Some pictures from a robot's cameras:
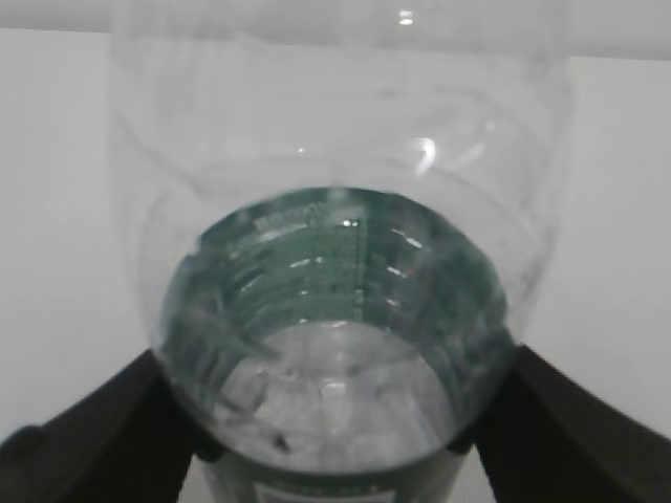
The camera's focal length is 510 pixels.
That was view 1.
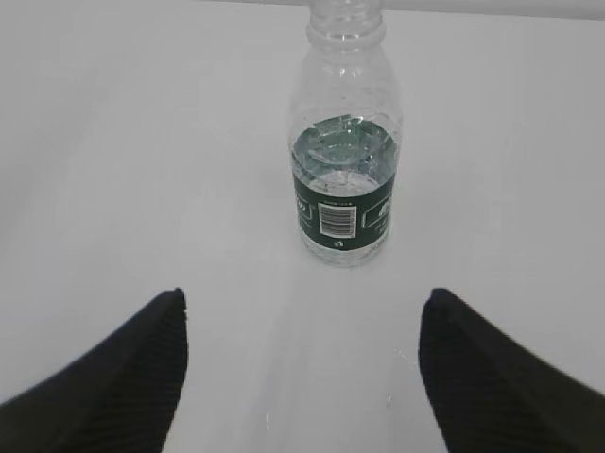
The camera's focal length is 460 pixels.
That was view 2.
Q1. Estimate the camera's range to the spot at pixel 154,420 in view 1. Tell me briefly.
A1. 89 mm from the camera.

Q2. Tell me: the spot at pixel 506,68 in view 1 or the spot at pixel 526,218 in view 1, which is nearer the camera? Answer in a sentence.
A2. The spot at pixel 526,218 in view 1 is closer.

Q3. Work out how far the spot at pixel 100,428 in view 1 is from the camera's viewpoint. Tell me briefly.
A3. Roughly 75 mm.

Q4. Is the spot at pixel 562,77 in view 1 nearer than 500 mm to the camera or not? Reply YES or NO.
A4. YES

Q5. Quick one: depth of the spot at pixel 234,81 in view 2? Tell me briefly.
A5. Roughly 437 mm.

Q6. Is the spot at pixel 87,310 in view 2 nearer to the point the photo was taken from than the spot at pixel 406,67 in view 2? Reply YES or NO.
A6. YES

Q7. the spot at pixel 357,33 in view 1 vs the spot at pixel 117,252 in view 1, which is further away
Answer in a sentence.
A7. The spot at pixel 357,33 in view 1 is the farther one.

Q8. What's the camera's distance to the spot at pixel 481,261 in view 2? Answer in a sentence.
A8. The spot at pixel 481,261 in view 2 sits about 306 mm away.

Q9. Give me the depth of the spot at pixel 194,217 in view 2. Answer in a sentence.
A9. It's about 345 mm away.

